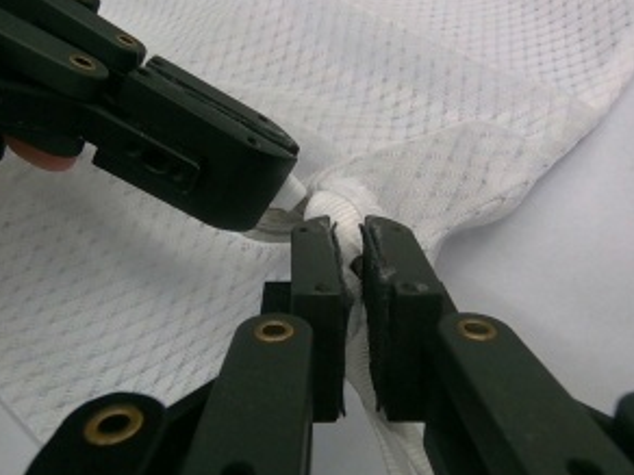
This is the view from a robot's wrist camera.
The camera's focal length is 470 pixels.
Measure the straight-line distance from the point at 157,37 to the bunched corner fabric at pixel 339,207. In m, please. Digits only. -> 0.174
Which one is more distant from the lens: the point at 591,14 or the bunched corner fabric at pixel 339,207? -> point at 591,14
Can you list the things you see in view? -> I see white textured fabric, my black gripper jaws, another black gripper, and part of a fingertip on a pale surface.
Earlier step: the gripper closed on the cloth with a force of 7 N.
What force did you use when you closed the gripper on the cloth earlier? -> I closed the gripper with a force of 7 N.
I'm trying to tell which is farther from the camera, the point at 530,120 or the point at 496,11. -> point at 496,11
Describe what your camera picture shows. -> My black gripper jaws are closed around a bunched piece of white textured fabric, while another black gripper reaches in from the upper left over a pale surface.
